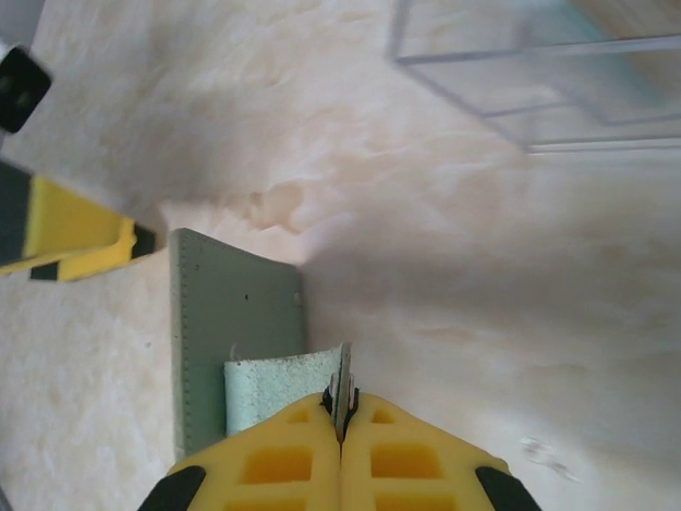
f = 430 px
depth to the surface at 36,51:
52 centimeters
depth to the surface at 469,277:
16 centimeters
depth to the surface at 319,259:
20 centimeters
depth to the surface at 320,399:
9 centimeters
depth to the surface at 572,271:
14 centimeters
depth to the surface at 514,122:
16 centimeters
